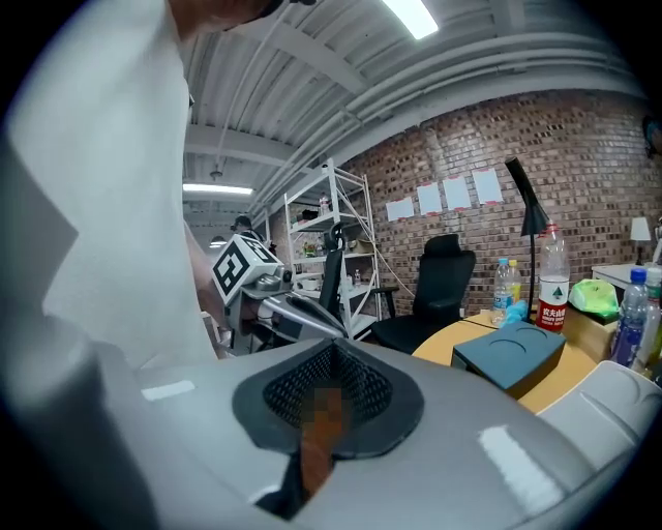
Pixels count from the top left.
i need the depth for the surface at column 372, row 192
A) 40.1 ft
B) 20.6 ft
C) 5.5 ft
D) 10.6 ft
C)
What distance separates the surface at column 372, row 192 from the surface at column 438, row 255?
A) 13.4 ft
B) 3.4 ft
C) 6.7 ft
B)
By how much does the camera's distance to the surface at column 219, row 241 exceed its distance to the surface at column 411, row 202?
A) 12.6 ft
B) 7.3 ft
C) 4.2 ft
B)
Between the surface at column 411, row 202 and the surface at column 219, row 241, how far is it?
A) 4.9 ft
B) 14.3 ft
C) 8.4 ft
B)
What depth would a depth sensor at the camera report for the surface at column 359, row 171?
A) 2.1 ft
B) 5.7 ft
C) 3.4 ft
B)
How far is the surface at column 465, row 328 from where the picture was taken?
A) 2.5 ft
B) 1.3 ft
B)
